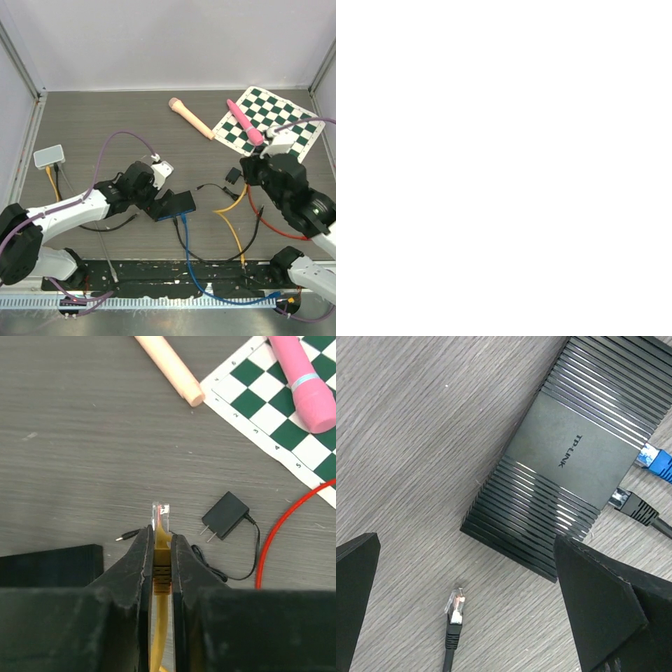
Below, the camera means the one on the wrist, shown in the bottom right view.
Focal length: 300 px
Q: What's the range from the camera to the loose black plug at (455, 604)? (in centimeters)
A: Maybe 19.6 centimeters.
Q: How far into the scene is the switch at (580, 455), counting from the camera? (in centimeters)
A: I'd say 17.0 centimeters.
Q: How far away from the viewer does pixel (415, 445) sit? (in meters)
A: 0.190 meters or so.
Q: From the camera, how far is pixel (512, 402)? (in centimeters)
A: About 18.9 centimeters from the camera.
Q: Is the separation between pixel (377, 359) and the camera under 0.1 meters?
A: Nope
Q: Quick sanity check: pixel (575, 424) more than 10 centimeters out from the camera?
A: Yep
